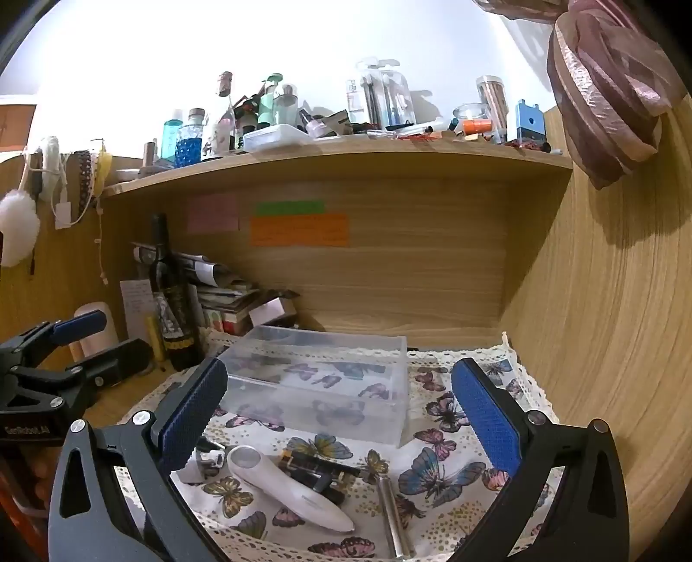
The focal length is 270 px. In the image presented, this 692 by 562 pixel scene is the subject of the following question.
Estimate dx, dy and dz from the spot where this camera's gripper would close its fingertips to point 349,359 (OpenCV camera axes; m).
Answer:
(0.018, 0.097, 0.349)

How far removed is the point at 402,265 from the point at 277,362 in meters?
0.299

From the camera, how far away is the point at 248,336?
0.423 m

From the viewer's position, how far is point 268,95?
38.6cm

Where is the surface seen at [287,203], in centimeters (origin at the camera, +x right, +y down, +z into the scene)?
(-10.4, -16.7, 51.1)

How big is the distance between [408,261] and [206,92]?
650 mm

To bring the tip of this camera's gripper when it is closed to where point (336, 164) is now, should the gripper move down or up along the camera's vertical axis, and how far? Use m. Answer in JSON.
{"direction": "up", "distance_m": 0.199}

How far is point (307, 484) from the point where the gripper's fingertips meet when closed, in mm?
184

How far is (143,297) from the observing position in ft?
1.478

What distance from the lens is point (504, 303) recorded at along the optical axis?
0.462m

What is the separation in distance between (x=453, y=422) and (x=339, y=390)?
179mm

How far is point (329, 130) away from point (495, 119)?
11.32 inches

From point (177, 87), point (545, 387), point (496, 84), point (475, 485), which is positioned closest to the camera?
point (475, 485)

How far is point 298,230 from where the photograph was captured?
523 mm

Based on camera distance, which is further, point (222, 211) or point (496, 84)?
point (222, 211)

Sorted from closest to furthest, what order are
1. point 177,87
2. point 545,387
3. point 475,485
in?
point 475,485, point 545,387, point 177,87

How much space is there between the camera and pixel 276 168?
34.0 centimetres

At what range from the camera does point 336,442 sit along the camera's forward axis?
28.8 cm

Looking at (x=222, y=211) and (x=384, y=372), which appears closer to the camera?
(x=384, y=372)

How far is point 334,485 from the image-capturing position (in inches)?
8.93

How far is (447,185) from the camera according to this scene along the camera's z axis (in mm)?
447

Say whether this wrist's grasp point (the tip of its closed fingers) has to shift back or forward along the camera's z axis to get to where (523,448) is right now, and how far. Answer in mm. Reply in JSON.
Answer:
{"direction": "back", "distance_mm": 77}

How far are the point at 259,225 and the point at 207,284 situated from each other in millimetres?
164

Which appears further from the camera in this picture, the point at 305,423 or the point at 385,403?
the point at 305,423

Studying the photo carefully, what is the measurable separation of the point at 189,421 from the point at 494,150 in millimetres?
342

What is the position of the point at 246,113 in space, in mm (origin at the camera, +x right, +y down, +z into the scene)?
(-177, -330, 409)

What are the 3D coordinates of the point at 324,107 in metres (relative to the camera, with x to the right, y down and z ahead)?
(-0.030, -0.366, 0.458)
